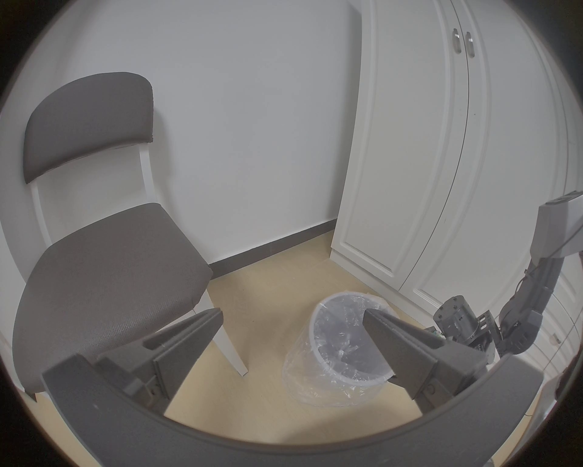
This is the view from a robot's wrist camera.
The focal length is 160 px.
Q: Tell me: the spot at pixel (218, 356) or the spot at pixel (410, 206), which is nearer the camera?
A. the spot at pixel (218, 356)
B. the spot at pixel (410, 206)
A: A
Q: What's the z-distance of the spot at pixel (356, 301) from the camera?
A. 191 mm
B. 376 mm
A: B
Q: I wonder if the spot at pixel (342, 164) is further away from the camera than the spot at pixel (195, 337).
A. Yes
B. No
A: A
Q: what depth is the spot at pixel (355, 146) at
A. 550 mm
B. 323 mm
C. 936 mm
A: A
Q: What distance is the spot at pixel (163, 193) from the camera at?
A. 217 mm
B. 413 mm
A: B
